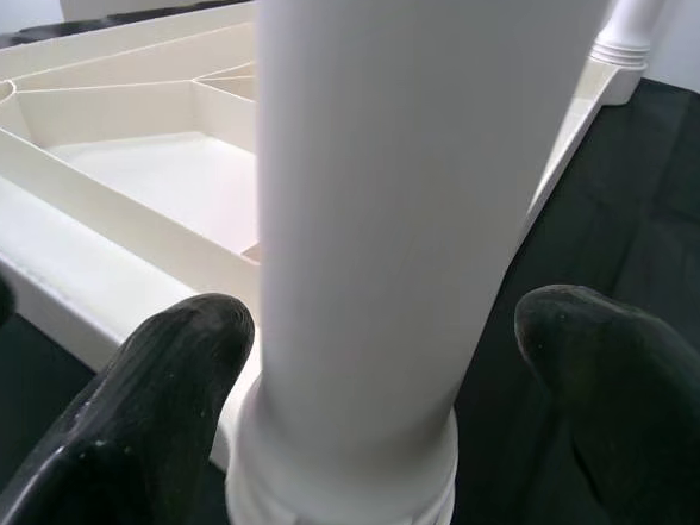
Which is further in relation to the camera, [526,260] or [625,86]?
[625,86]

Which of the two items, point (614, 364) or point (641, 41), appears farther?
point (641, 41)

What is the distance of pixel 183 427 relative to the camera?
67mm

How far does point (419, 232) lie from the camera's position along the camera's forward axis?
6.2 cm

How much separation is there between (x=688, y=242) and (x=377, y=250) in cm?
30.8

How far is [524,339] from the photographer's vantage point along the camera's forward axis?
9.6cm

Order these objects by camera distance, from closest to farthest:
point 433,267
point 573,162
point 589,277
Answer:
point 433,267 → point 589,277 → point 573,162

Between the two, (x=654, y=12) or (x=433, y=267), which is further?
(x=654, y=12)

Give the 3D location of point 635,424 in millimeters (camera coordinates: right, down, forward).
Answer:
(40, 23, 68)

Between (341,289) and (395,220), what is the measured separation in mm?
13

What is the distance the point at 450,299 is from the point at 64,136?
0.263 m

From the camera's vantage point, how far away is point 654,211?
320mm

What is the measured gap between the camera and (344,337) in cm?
7.1

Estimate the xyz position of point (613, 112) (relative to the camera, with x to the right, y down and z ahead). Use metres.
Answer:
(0.253, -0.144, 0.460)

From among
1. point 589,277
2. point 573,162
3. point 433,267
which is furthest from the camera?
point 573,162

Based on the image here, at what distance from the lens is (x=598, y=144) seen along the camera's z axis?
398 mm

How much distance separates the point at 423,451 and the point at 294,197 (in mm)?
57

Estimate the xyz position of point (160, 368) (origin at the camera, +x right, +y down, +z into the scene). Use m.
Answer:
(-0.026, 0.015, 0.066)

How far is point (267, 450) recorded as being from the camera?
3.68 inches

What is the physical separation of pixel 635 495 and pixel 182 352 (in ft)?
0.224

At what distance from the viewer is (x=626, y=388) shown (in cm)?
7.0

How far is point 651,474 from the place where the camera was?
65mm

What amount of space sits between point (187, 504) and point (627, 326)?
7.1 centimetres
